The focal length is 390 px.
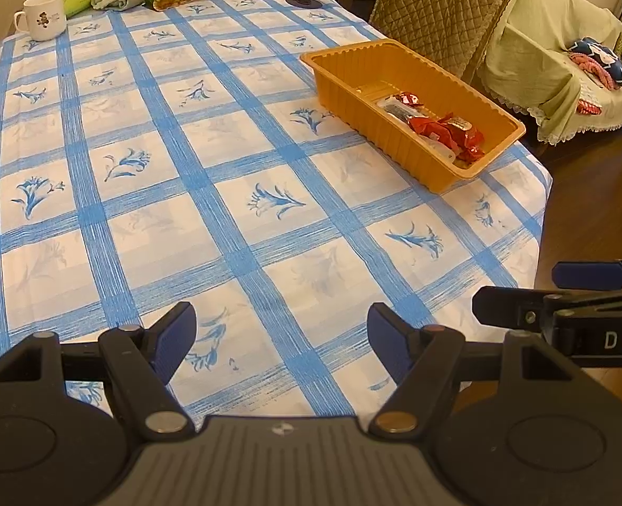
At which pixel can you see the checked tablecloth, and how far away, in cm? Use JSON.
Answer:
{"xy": [165, 197], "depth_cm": 37.6}

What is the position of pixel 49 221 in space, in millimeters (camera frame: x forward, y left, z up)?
(330, 261, 26)

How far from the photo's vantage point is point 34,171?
36.2 centimetres

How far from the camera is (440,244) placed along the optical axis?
407 mm

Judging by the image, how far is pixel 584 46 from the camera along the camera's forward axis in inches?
81.62

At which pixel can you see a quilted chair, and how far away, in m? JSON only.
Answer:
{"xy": [439, 1], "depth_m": 0.949}

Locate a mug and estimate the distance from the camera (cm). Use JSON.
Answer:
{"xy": [44, 17], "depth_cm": 49.7}

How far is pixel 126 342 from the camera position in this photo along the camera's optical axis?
0.290ft

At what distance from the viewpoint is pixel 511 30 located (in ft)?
5.499

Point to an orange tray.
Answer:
[347,83]

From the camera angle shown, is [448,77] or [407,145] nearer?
[407,145]

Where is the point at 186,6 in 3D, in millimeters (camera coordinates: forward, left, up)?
(684, 259, 519)

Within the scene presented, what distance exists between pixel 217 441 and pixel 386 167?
441 mm

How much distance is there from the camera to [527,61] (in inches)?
66.35

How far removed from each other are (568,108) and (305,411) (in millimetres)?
2045

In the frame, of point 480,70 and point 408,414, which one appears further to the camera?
point 480,70

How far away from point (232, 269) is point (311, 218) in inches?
3.93

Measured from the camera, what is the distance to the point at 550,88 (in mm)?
1640

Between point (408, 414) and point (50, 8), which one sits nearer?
point (408, 414)

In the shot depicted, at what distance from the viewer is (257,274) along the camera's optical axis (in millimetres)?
345

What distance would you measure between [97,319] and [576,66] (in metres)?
3.072
